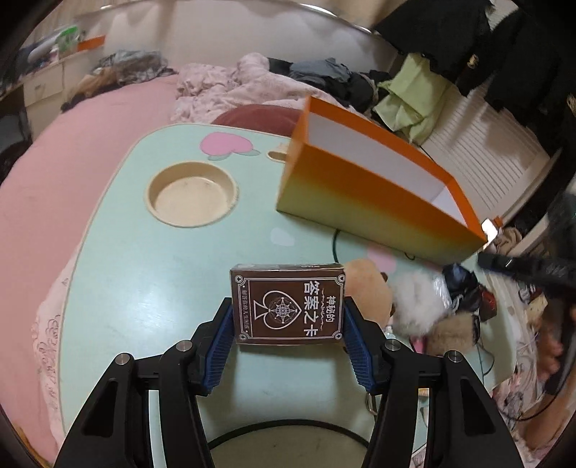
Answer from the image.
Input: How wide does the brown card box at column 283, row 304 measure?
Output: About 50 mm.
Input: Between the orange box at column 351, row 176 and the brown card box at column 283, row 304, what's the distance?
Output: About 99 mm.
